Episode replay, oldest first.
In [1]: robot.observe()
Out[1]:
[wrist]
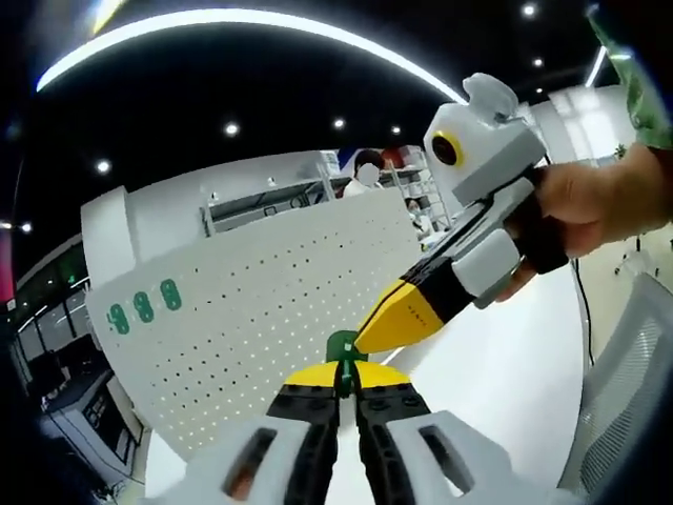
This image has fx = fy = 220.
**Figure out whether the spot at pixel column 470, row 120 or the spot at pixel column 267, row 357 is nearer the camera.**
the spot at pixel column 470, row 120

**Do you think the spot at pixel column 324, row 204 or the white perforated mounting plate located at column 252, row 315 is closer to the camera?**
the white perforated mounting plate located at column 252, row 315

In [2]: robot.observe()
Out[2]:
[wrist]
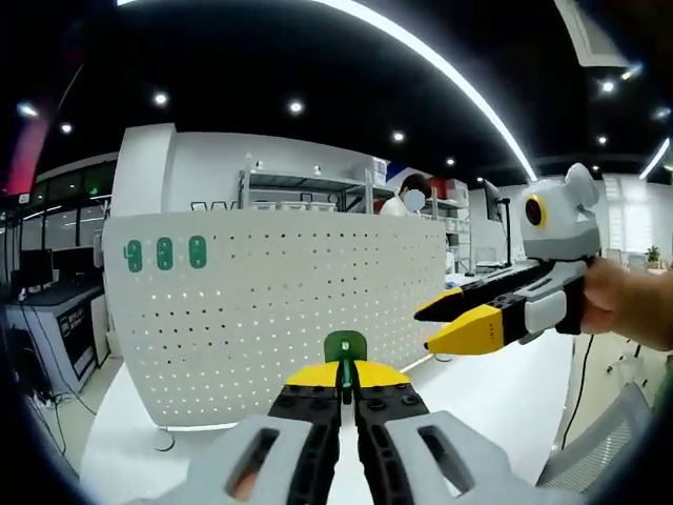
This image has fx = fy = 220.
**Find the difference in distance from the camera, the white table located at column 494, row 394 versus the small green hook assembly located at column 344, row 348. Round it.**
8 inches

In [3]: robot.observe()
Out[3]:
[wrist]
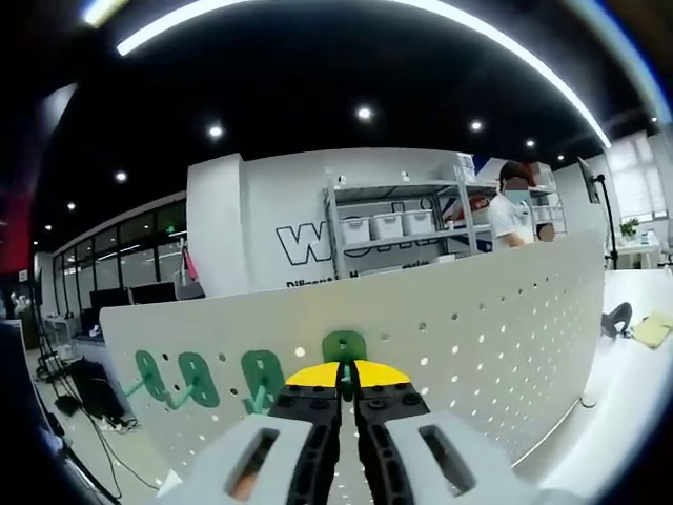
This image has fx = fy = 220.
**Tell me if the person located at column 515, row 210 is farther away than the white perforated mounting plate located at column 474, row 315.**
yes

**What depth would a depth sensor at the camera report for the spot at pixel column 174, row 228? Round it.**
106 inches

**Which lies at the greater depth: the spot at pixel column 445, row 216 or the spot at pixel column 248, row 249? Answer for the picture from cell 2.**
the spot at pixel column 445, row 216

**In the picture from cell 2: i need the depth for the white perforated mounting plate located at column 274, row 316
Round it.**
13 inches

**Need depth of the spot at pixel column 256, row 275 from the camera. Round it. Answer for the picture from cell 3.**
97 inches

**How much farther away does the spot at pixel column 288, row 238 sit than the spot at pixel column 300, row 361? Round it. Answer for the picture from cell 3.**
95 inches

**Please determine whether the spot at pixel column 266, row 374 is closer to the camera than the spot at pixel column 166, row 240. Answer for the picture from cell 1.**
yes

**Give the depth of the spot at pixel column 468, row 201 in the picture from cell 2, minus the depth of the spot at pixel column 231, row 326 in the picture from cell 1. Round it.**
164 inches

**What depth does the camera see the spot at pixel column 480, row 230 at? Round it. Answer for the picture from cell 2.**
184 inches

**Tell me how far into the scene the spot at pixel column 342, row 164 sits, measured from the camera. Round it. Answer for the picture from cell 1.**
147 inches

